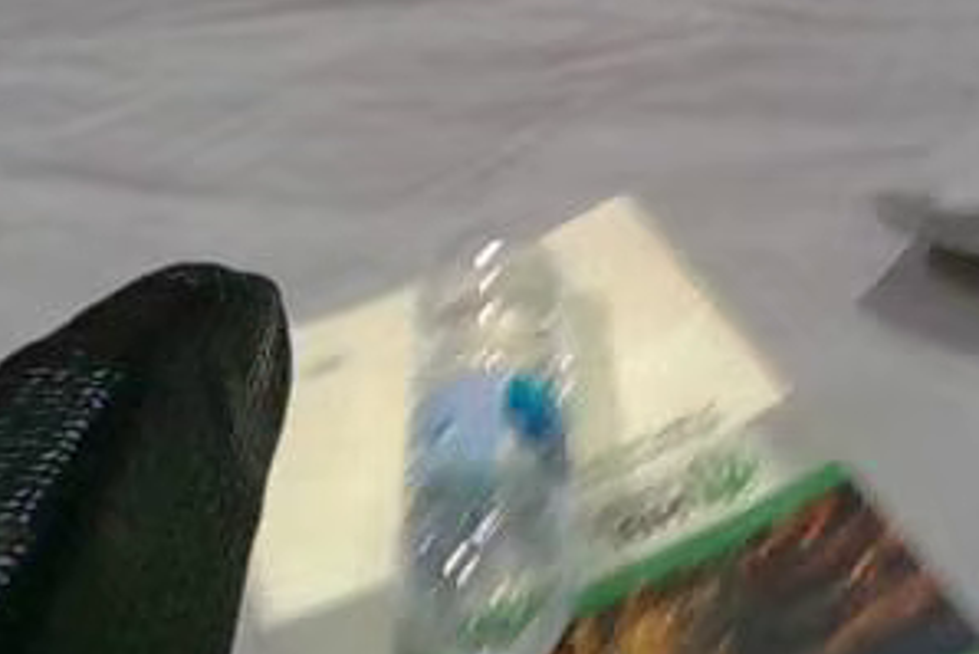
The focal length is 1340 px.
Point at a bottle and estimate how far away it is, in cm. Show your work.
Pixel: (487, 524)
Edge pixels: (409, 507), (569, 507)
Size in pixels = 569 − 409 = 160 px
True size ≈ 5.2 cm
Distance = focal length × true size ÷ size in pixels = 1340 × 5.2 ÷ 160 = 43.5 cm
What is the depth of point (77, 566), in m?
0.065
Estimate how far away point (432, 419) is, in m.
0.450
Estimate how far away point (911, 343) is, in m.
0.504
